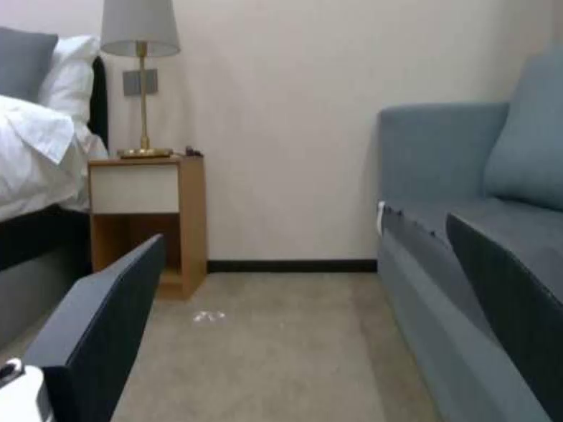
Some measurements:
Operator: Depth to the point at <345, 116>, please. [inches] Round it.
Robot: 65 in.
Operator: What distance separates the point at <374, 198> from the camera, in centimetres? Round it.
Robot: 167 cm.
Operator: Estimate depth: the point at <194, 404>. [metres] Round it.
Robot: 0.87 m.
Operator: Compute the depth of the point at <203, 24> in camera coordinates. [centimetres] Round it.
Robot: 165 cm.
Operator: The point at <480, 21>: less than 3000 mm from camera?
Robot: Yep.
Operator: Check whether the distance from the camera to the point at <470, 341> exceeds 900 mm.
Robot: Nope.
